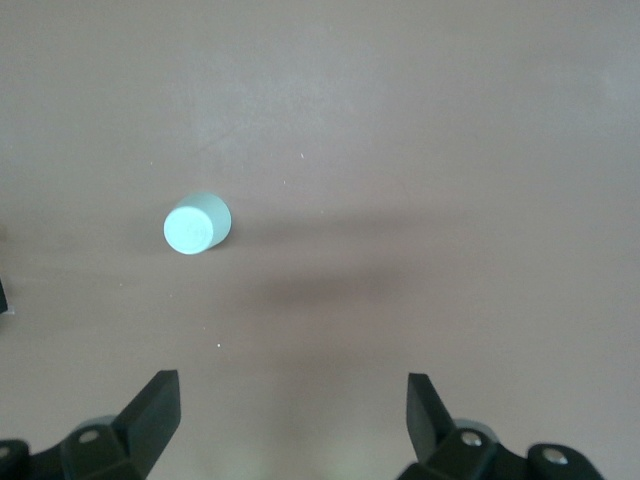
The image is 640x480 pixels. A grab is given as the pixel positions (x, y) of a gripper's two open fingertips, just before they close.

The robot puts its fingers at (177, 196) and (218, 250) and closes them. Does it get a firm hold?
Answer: Yes

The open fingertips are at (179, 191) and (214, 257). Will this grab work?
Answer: Yes

